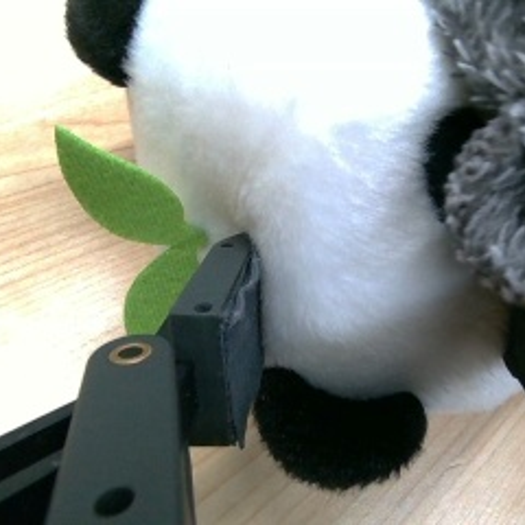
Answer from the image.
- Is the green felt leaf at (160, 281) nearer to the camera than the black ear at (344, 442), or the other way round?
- the black ear
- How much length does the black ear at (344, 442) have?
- about 30 mm
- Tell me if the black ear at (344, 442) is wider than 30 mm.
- no
